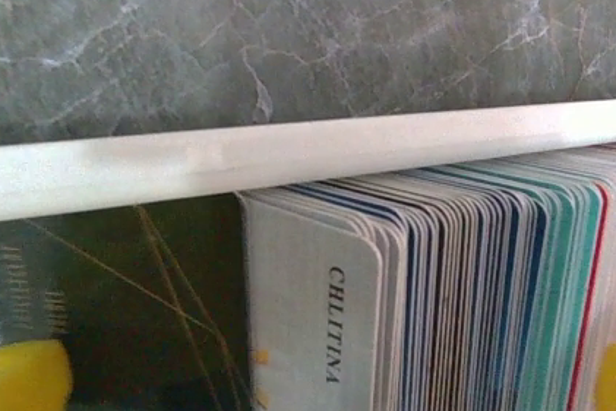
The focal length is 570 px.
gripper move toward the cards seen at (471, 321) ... 0.8 inches to the right, 0.6 inches up, 0.2 inches back
